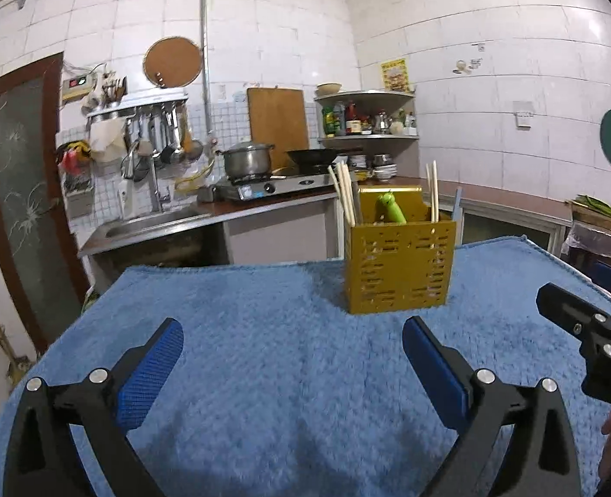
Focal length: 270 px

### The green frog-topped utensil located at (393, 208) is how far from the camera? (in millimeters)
369

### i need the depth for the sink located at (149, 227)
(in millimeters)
961

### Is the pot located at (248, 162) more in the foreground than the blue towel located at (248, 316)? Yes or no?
No

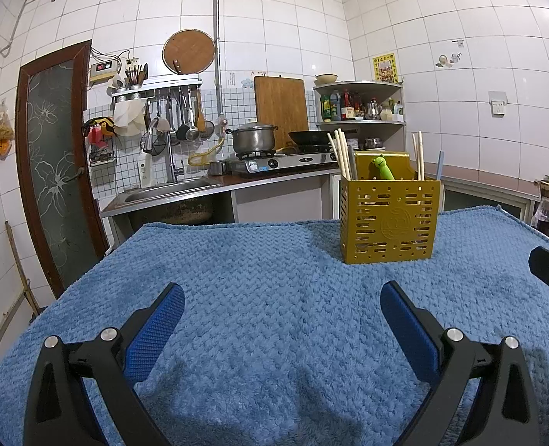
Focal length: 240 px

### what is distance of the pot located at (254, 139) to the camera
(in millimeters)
1250

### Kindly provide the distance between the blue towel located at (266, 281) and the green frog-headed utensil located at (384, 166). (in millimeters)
255

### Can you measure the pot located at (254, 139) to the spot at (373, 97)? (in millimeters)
1193

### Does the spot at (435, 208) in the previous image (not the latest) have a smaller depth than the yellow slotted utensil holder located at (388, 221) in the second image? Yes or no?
No

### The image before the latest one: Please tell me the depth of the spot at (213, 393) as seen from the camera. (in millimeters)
236

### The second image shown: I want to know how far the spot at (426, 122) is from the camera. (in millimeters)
1444

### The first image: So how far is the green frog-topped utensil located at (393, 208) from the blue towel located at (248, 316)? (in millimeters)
261

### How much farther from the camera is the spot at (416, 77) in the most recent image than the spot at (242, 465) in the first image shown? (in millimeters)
1208

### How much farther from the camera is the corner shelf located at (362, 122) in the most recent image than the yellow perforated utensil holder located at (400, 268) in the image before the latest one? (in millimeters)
1279

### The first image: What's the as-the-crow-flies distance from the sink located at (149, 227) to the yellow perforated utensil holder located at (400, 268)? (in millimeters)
993

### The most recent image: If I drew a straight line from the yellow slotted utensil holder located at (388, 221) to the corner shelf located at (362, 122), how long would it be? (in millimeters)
1586

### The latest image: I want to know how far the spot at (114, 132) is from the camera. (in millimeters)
1093

